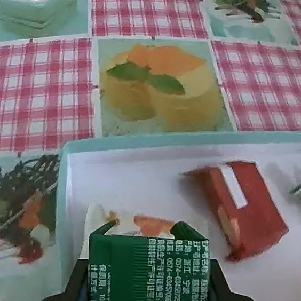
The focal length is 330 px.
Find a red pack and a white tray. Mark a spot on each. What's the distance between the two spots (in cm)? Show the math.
Red pack: at (244, 207), depth ≈ 21.4 cm
White tray: at (172, 168), depth ≈ 24.6 cm
Gap in the image plane ≈ 5.4 cm
Depth gap = 24.6 - 21.4 = 3.2 cm
Total distance = √(gap in the image plane² + depth gap²) = √(5.4² + 3.2²) = 6.3 cm
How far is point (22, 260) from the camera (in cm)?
21.1
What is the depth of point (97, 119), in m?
0.263
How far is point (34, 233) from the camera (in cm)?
22.0
